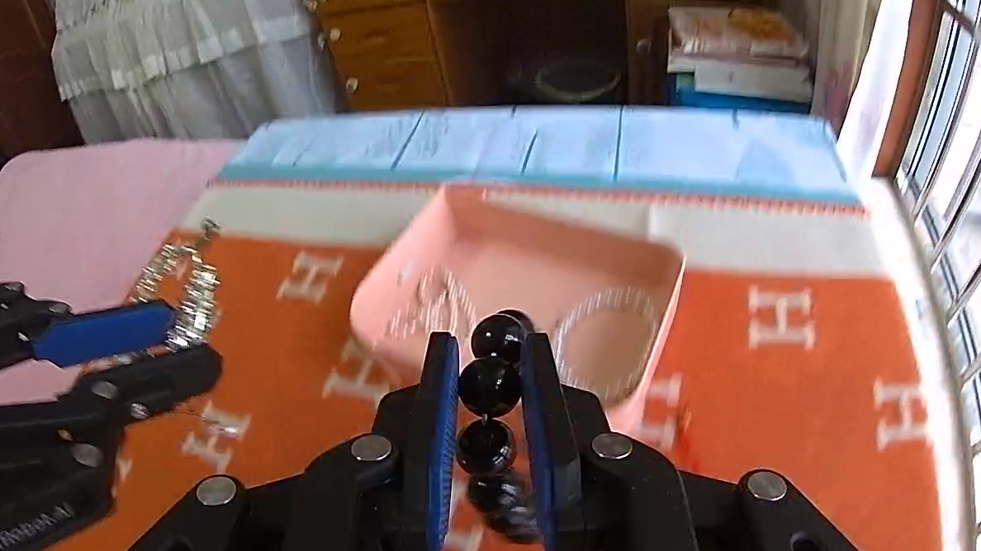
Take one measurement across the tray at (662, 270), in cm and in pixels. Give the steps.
Real size ~ 18.2 cm
Edge pixels: (375, 264), (656, 343)
Size in pixels = sqrt((656 - 375)**2 + (343 - 264)**2) = 292 px
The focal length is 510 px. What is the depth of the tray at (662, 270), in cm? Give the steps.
Depth = focal length * real size / size in pixels = 510 * 18.2 / 292 = 31.8 cm
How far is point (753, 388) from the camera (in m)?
0.255
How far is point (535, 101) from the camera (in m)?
1.413
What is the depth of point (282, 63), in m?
1.349
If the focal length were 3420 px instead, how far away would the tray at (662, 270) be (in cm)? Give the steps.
Depth = focal length * real size / size in pixels = 3420 * 18.2 / 292 = 213.2 cm
